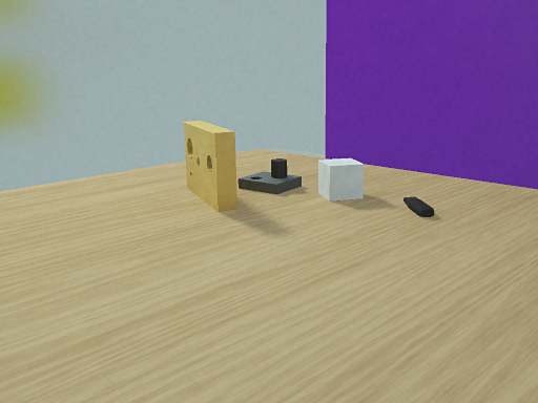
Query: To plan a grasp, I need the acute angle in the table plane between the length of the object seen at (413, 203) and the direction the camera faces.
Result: 5°
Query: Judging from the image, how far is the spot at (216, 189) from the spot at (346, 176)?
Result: 15 cm
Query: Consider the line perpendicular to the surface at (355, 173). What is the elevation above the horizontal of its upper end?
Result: 0°
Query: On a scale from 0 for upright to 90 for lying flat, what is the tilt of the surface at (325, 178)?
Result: 0°
